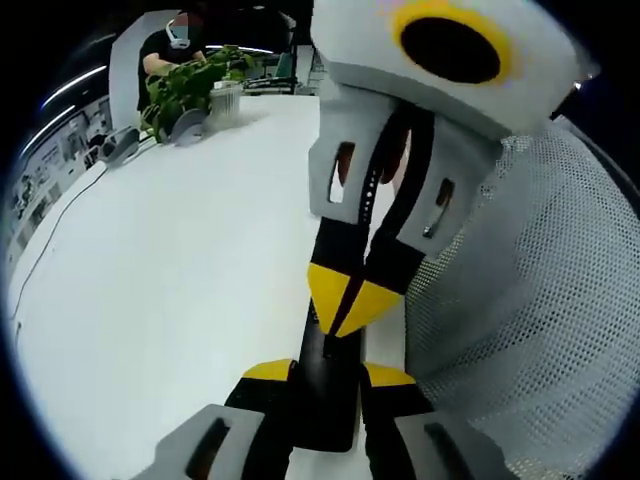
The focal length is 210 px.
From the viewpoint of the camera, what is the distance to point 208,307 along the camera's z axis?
5.45 inches

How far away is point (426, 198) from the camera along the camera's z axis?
0.256 feet

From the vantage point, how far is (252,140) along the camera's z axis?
371mm

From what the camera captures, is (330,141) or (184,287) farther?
(184,287)

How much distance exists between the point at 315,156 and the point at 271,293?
0.109m

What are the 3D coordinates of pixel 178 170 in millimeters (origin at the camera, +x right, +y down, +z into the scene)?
(-271, -157, 274)

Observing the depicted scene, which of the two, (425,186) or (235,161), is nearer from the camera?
(425,186)

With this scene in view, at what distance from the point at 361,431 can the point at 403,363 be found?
5.7 cm

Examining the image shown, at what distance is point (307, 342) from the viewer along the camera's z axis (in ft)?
0.411

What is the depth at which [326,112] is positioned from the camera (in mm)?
70

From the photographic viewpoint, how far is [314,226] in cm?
21.1

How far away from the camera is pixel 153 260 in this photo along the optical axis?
0.154m

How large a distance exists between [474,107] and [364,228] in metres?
0.068

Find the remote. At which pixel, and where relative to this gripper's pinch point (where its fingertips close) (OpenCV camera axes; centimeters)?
[325,400], offset (-0.1, 3.1, -2.2)

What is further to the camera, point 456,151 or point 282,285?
point 282,285

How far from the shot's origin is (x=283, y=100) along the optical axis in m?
0.861

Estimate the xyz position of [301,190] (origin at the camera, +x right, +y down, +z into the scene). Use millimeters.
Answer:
(-39, -86, 253)

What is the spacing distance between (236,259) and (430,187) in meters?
0.159
